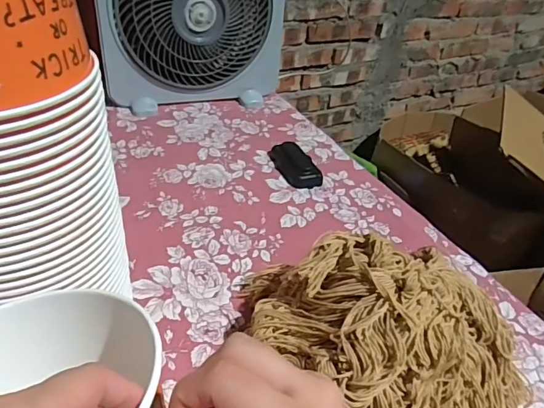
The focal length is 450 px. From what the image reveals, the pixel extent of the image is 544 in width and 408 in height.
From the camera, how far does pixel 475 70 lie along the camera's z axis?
5.295ft

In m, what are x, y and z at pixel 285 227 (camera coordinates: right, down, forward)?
(0.017, 0.031, 0.592)

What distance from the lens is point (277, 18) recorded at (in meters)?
0.823

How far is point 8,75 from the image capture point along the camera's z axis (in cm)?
25.3

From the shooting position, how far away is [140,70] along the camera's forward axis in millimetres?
777

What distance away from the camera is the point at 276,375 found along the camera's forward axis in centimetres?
21.5

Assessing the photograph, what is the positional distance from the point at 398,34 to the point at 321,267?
113.3 centimetres

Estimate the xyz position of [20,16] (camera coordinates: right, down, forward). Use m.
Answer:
(-0.139, -0.104, 0.247)

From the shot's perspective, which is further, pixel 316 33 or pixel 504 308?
pixel 316 33

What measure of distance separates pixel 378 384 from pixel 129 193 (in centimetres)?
41.8

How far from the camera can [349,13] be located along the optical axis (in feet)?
3.975

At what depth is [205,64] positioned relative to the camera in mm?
804

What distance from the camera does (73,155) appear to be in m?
0.345

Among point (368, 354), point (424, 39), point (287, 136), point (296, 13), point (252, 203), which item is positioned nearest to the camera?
point (368, 354)

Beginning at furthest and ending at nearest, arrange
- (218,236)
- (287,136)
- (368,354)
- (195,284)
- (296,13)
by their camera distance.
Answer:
(296,13) > (287,136) > (218,236) > (195,284) > (368,354)

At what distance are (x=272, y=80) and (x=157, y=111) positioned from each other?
24.0 centimetres

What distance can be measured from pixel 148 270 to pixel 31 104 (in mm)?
274

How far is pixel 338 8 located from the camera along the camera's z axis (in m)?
1.190

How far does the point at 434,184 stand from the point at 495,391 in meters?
0.873

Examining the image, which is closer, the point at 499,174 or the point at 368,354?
the point at 368,354

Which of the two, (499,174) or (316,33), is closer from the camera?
(316,33)

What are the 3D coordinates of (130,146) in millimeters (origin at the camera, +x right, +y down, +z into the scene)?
(-226, -92, 714)

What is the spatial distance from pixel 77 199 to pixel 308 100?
1018 mm
